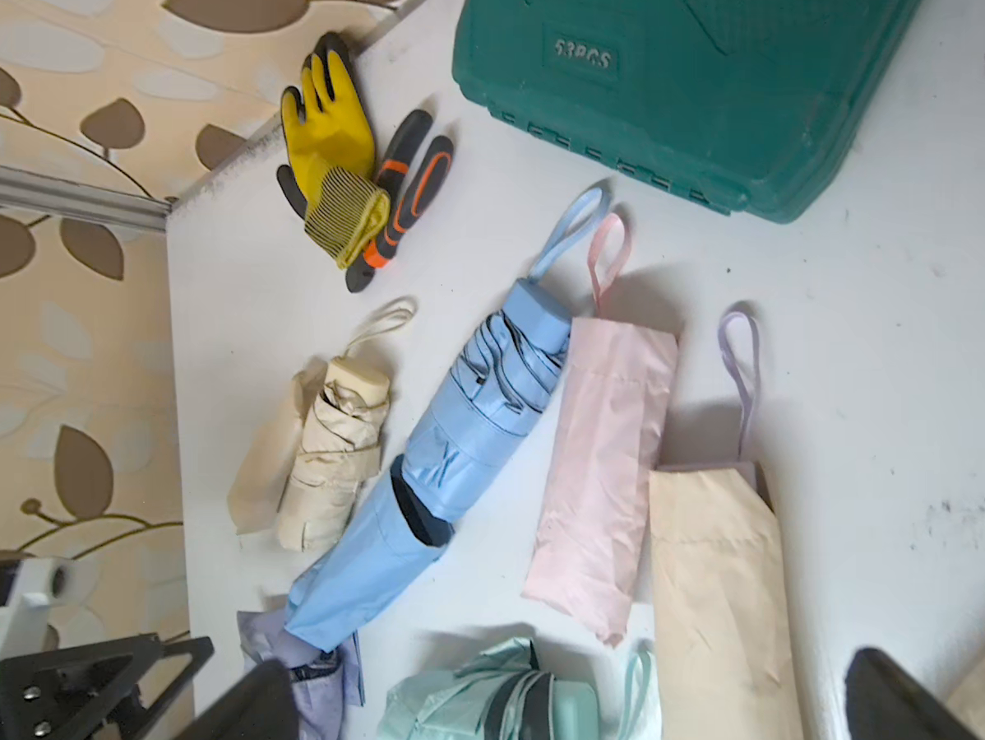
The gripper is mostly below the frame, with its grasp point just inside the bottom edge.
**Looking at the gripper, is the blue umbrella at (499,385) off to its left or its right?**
left

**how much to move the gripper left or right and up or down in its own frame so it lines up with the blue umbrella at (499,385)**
left 37 millimetres and down 75 millimetres

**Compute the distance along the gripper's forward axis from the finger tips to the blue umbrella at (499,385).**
254 millimetres

